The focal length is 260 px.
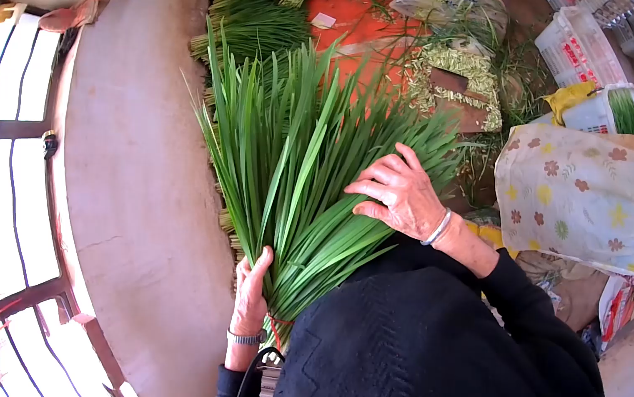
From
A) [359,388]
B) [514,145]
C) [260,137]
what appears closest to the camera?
[359,388]

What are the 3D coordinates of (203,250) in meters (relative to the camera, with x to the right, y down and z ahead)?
(-0.506, 0.222, 1.037)

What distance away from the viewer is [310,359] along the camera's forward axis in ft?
0.69

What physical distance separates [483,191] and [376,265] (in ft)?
3.71

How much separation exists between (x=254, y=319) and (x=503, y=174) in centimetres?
92.6

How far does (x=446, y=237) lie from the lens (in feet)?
0.98

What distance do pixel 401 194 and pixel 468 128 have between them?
3.241 feet

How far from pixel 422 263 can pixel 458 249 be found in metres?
0.07

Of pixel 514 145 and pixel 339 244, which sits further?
pixel 514 145

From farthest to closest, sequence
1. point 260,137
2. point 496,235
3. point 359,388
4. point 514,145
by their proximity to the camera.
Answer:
point 496,235
point 514,145
point 260,137
point 359,388

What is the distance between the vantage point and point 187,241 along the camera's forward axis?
0.96m

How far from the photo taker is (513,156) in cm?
72.1

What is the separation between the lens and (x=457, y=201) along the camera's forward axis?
1.18 m

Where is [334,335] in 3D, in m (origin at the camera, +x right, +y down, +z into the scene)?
(0.017, 0.134, 0.225)

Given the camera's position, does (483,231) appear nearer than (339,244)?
No

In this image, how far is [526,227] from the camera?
71.5cm

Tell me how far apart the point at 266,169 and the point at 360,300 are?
0.21 meters

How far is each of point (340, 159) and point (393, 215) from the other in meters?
0.11

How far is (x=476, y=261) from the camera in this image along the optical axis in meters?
0.29

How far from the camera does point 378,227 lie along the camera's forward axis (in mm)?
346

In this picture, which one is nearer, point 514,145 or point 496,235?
point 514,145

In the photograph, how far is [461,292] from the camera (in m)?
0.23

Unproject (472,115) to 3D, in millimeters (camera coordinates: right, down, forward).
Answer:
(720, -399, 988)
